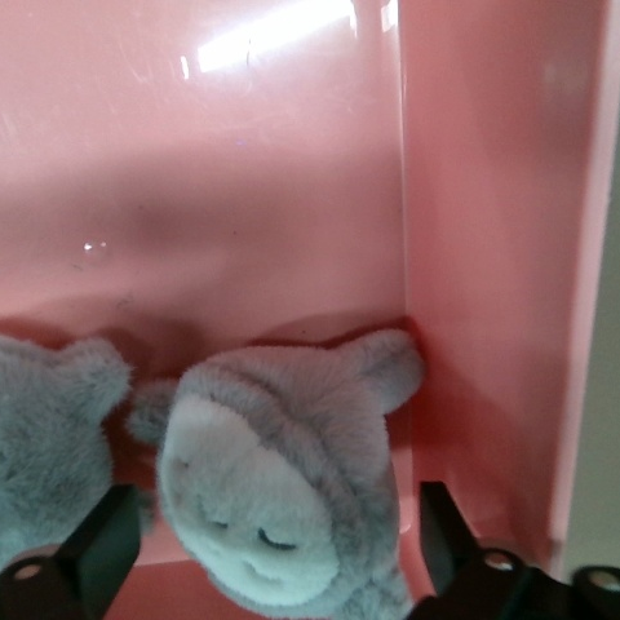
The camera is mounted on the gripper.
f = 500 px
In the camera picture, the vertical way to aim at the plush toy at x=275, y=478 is up.
